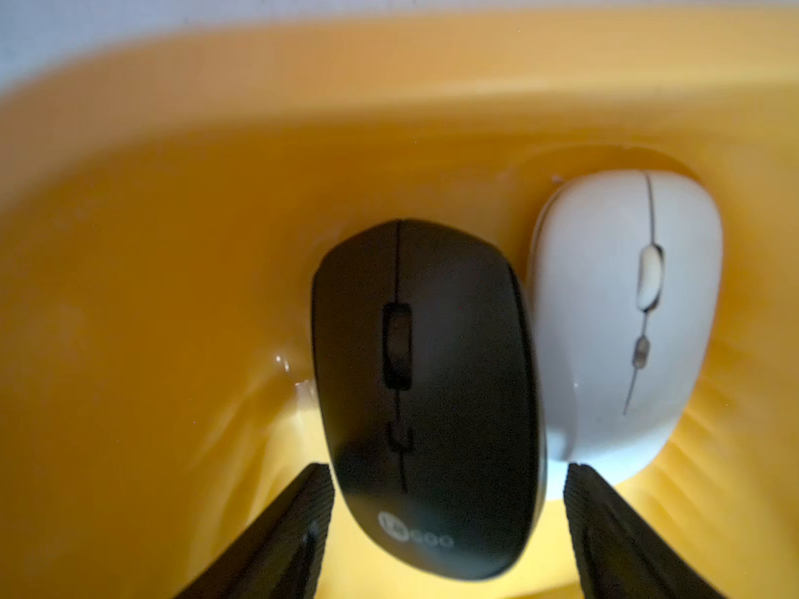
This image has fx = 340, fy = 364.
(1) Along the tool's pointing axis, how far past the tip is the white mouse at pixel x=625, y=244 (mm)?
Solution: 16 millimeters
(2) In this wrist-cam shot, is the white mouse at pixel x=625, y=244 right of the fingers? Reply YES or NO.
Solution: YES
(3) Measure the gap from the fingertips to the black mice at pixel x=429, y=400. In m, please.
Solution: 0.037 meters
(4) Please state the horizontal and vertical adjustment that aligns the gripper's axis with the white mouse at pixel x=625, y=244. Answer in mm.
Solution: 44 millimeters to the right; 61 millimeters up
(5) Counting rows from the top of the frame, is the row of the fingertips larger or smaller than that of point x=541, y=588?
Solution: smaller
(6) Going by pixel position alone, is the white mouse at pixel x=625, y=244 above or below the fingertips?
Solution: above
